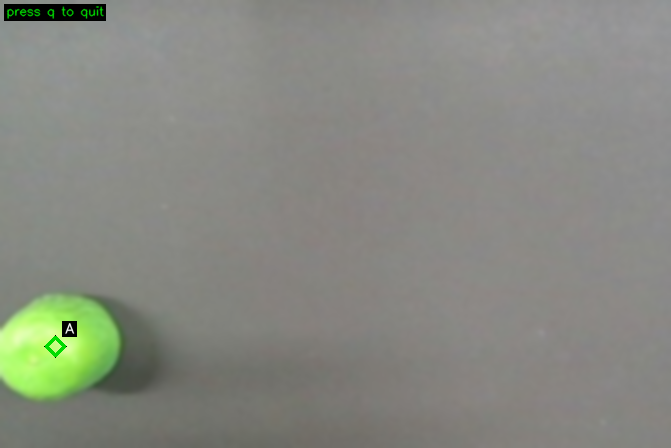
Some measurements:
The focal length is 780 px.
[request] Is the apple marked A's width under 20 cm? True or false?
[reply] true
